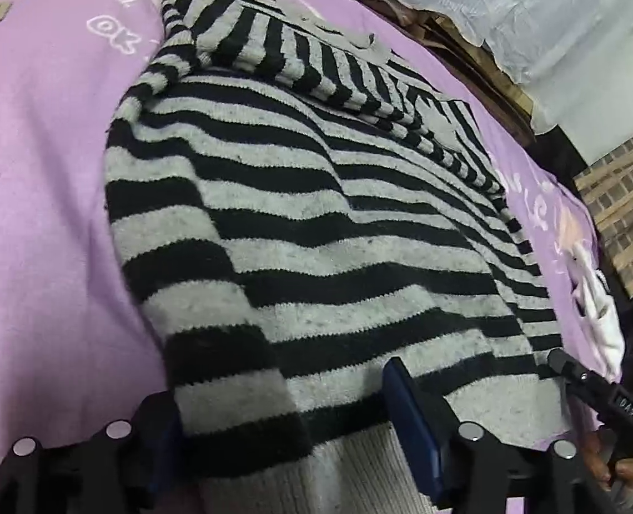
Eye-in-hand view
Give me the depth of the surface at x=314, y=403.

Approx. 10.9 cm.

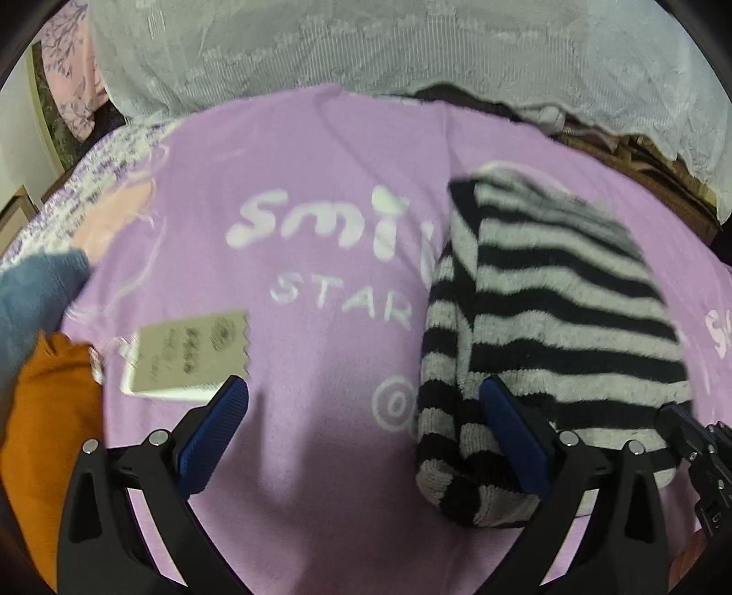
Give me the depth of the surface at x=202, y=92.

Approx. 41.9 cm.

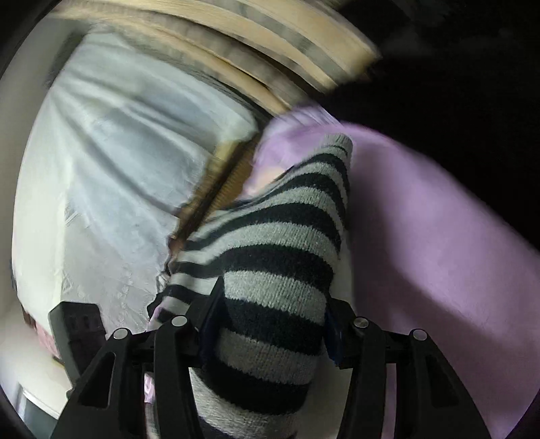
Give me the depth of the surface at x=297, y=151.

Approx. 30.4 cm.

